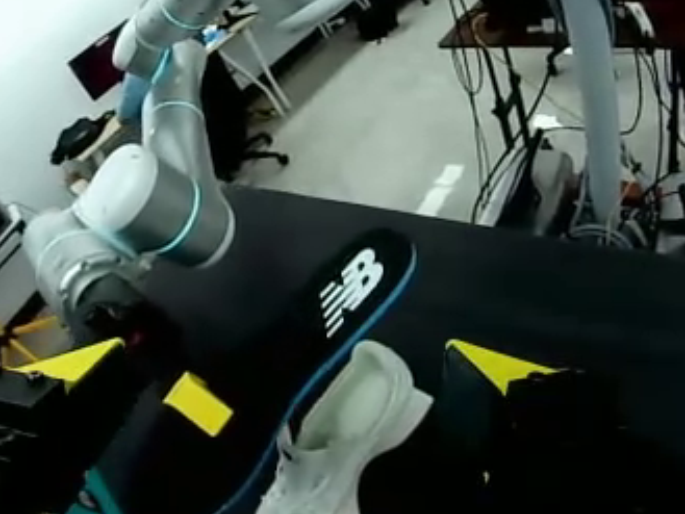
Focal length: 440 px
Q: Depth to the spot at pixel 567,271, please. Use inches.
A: 21.0 inches.
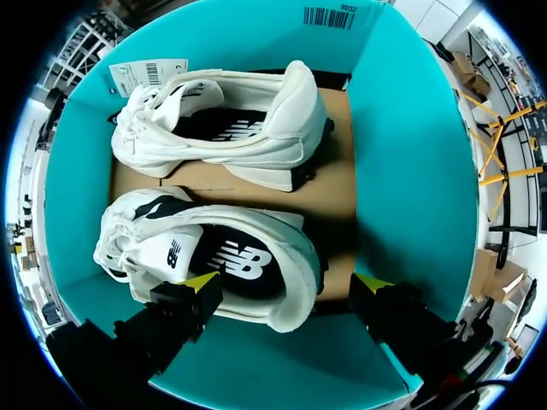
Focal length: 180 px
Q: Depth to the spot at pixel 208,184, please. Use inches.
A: 7.8 inches.
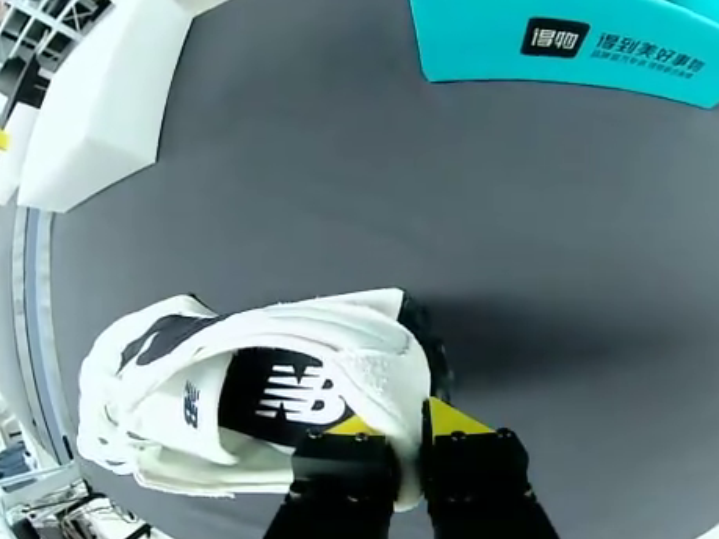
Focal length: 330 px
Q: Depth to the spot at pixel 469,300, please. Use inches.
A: 11.3 inches.
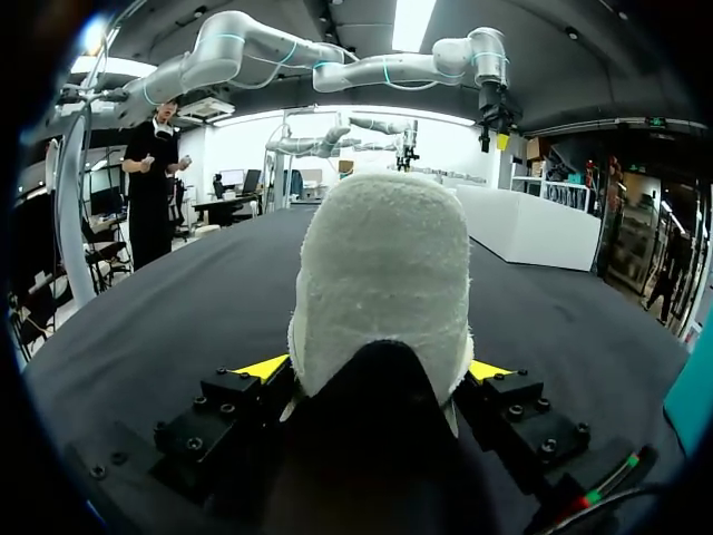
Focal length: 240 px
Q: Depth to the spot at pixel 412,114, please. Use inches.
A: 149.7 inches.
